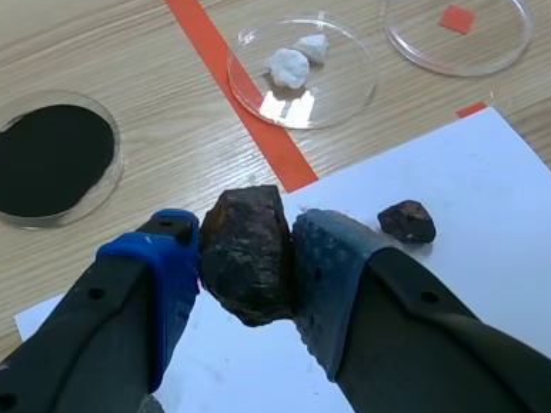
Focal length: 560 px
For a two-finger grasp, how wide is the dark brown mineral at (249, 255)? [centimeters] 2.3 centimeters
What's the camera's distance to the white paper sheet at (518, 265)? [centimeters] 28.6 centimeters
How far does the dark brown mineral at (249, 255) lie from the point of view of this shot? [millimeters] 131 millimeters
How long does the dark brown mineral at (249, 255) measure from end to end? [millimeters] 34 millimeters
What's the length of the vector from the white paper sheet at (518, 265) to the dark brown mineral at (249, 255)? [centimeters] 21.8 centimeters
